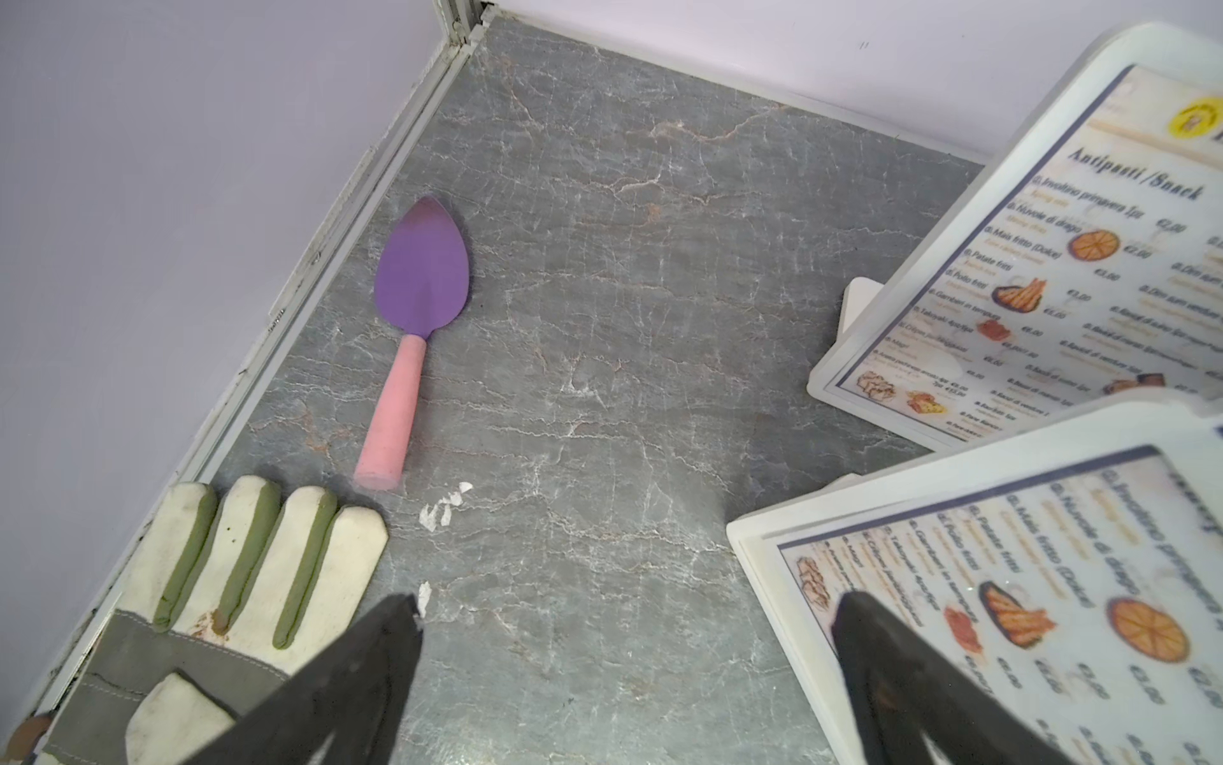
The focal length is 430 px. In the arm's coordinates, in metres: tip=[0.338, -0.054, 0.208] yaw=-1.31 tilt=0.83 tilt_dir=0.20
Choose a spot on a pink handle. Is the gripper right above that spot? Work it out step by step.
Pink handle: at (393, 415)
Spot straight below the gripper: (597, 572)
Offset right in the image ≈ -0.134 m
Offset up in the image ≈ 0.090 m
Image right, in the arm's axes = (cos(yaw), sin(yaw)) = (cos(-1.31), sin(-1.31)) = (0.258, -0.966)
Image up, in the arm's axes = (-sin(yaw), cos(yaw)) = (0.966, 0.258)
Move = offset right × image right + offset up × image up = -0.134 × (0.258, -0.966) + 0.090 × (0.966, 0.258) = (0.052, 0.153) m
Target = tip + move = (0.338, -0.054) + (0.052, 0.153) = (0.390, 0.099) m
Distance to move = √(0.052² + 0.153²) = 0.162 m
Lined up (within 0.02 m)? 0.162 ≥ 0.02, so no
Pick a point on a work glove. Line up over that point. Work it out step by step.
Work glove: at (252, 570)
Spot straight below the gripper: (597, 572)
Offset right in the image ≈ -0.217 m
Offset up in the image ≈ 0.003 m
Image right, in the arm's axes = (cos(yaw), sin(yaw)) = (cos(-1.31), sin(-1.31)) = (0.258, -0.966)
Image up, in the arm's axes = (-sin(yaw), cos(yaw)) = (0.966, 0.258)
Move = offset right × image right + offset up × image up = -0.217 × (0.258, -0.966) + 0.003 × (0.966, 0.258) = (-0.053, 0.210) m
Target = tip + move = (0.338, -0.054) + (-0.053, 0.210) = (0.285, 0.156) m
Distance to move = √((-0.053)² + 0.210²) = 0.217 m
Lined up to begin with (within 0.02 m)? 0.217 ≥ 0.02, so no
